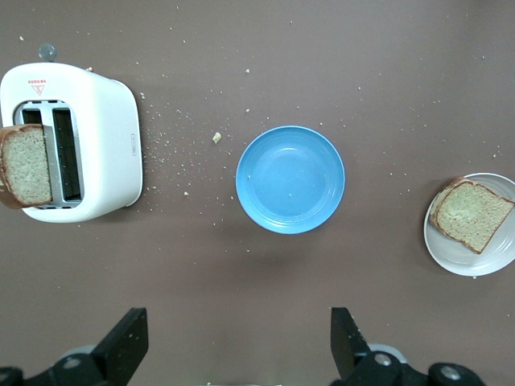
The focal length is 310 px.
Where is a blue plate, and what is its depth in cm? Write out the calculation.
Location: (290, 172)
Endpoints: (236, 179), (344, 179)
Size in the image = 344 - 236 = 108 px
True size ≈ 19.7 cm
Distance from the camera = focal length · true size / size in the image = 310 · 19.7 / 108 = 56.5 cm
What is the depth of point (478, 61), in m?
0.548
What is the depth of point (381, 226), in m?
0.601
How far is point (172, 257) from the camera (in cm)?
62.1
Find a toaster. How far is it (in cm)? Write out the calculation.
Location: (86, 112)
Endpoints: (63, 63), (81, 220)
Size in the image = √((81 - 63)² + (220 - 63)²) = 158 px
True size ≈ 21.5 cm
Distance from the camera = focal length · true size / size in the image = 310 · 21.5 / 158 = 42.2 cm
